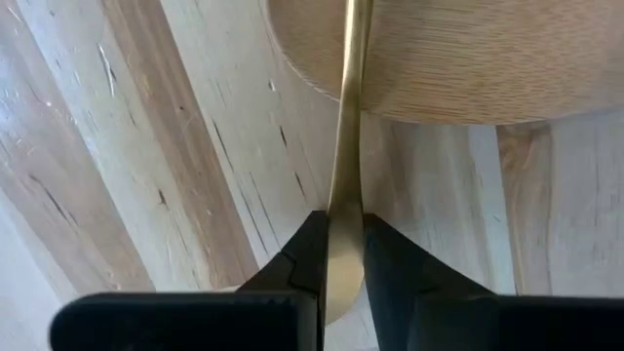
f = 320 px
Q: Please report the distance between the lens and the wooden spoon at pixel <343, 146>. I need it in centimeters. Tell me briefly.
A: Roughly 8.7 centimeters from the viewpoint.
Q: Can you tell if the spot at <45, 257> is more than 24 centimeters away from the camera? Answer yes or no.
A: no
Q: Which of the spot at <18, 173> and the spot at <592, 311> is at the front, depth-wise? Tell me briefly.
A: The spot at <592, 311> is the nearer one.
Q: I need to know which of the spot at <24, 246> and the spot at <370, 135> is farther from the camera. Tell me briefly.
A: The farther one is the spot at <24, 246>.
Q: How far is the wooden spoon at pixel <343, 146> located from the spot at <45, 257>? I need it in centimeters. Tell me briefly.
A: Estimated: 11.5 centimeters.
